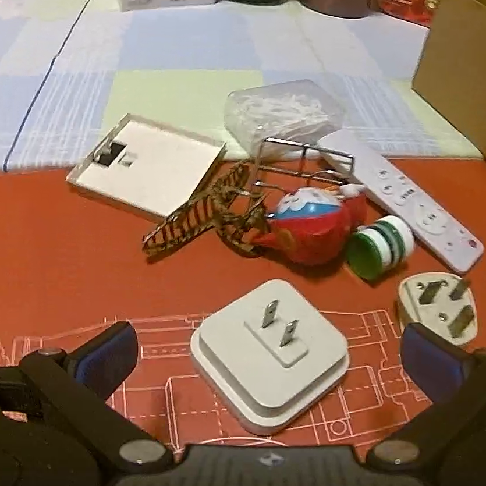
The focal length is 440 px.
> With the gripper opened to 10 centimetres, will the square white plug adapter located at (270, 355) fit between the fingers? Write 1 for yes and 0 for no.
1
> So how far away from us is the square white plug adapter located at (270, 355) in this picture? Measure in centimetres. Tell me briefly.
It's about 19.0 centimetres away.
